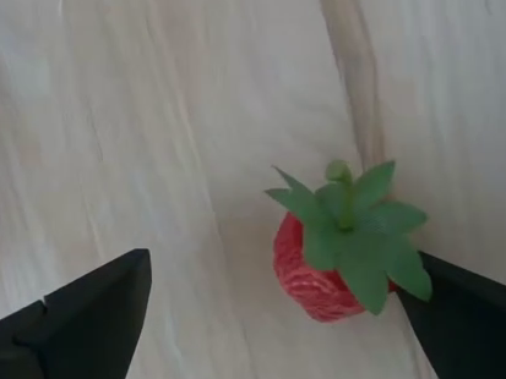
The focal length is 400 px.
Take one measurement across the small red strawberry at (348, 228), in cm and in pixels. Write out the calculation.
Actual size ≈ 3.4 cm
Edges: (342, 162), (357, 313)
Apparent size = √((357 - 342)² + (313 - 162)²) = 152 px
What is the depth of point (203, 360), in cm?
10.9
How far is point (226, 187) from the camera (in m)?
0.101
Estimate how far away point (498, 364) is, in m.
0.072
